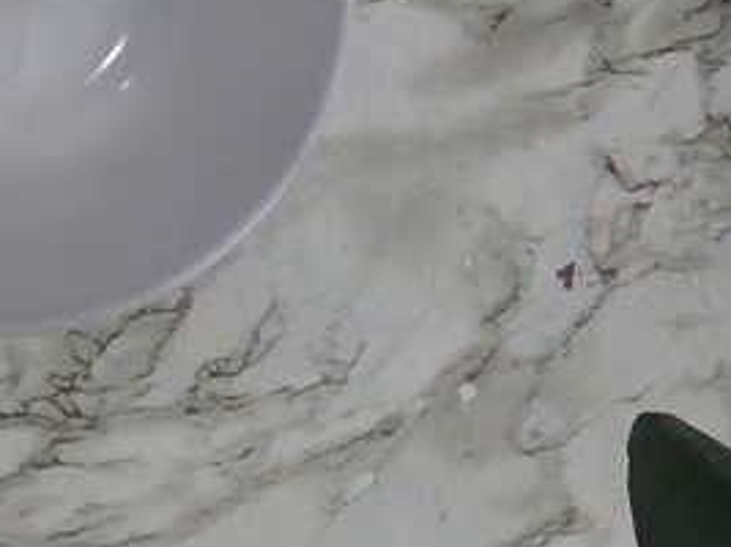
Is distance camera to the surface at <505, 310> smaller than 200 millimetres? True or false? false
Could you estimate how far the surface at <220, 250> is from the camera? I'd estimate 19.4 centimetres.
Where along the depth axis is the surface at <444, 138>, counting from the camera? 27.8 centimetres, roughly.
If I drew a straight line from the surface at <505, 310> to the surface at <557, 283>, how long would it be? Approximately 1.9 centimetres.
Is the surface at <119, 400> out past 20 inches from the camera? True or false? false
